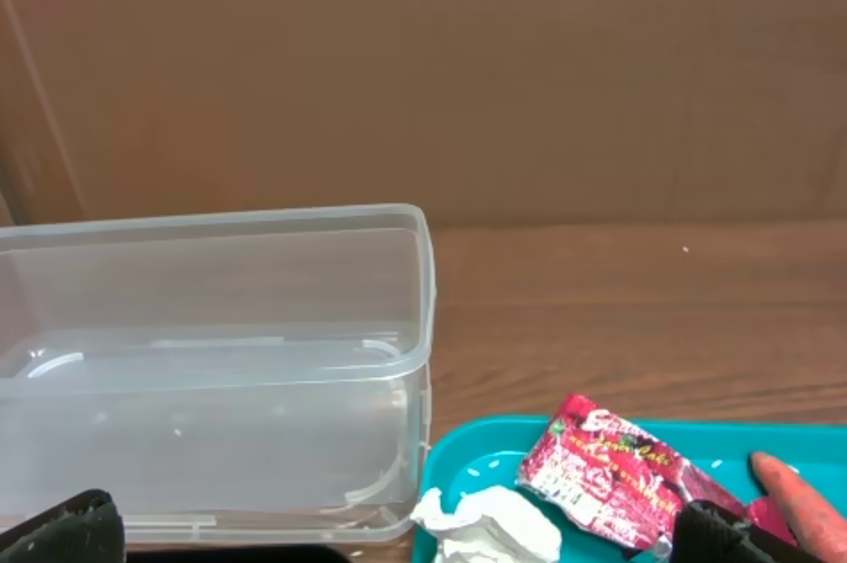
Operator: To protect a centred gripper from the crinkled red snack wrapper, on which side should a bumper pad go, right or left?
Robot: right
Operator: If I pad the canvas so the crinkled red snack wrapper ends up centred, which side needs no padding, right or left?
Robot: left
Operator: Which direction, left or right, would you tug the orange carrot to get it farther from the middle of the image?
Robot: right
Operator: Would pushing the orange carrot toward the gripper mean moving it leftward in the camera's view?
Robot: yes
